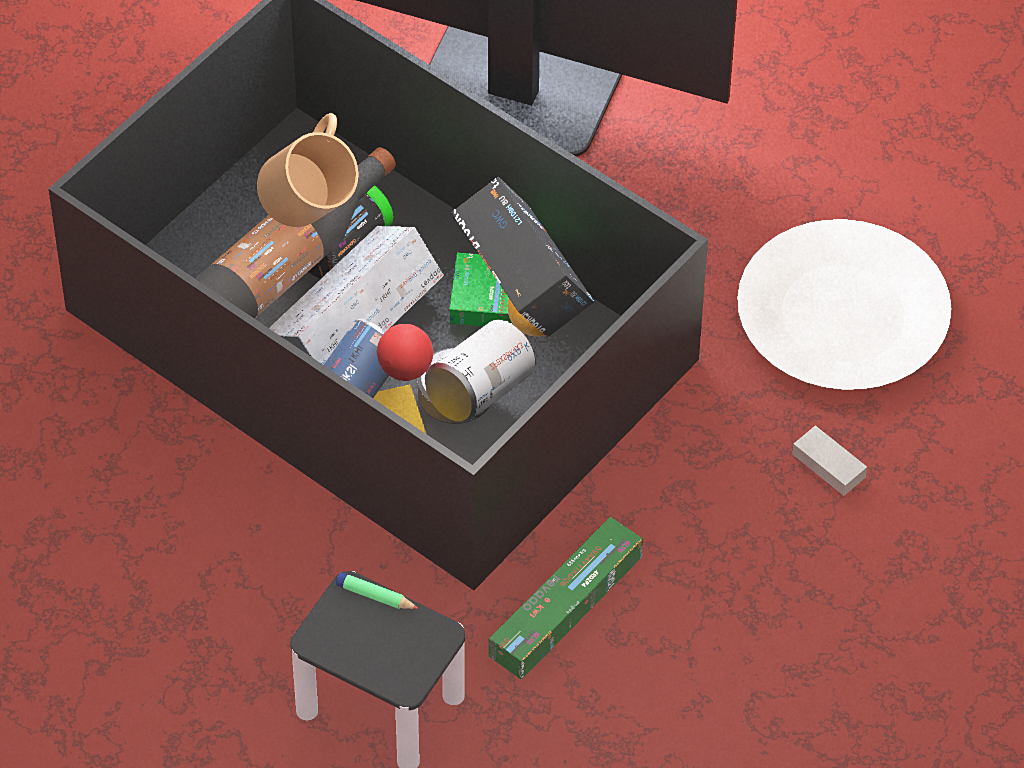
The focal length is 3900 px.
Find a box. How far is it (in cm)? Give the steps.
Location: (361, 290)
Edge pixels: (332, 268), (388, 327)
Size in pixels = √((388 - 332)² + (327 - 268)²) = 81 px
Actual size ≈ 9.5 cm
Distance = focal length · actual size / size in pixels = 3900 · 9.5 / 81 = 457.4 cm
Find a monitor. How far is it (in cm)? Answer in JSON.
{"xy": [577, 54], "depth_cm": 454.3}
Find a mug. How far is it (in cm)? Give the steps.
Location: (308, 177)
Edge pixels: (267, 211), (348, 148)
Size in pixels = √((348 - 267)² + (211 - 148)²) = 103 px
Actual size ≈ 11.4 cm
Distance = focal length · actual size / size in pixels = 3900 · 11.4 / 103 = 431.7 cm
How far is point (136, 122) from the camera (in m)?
4.32
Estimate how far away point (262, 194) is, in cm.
428.5
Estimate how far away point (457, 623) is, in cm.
403.7
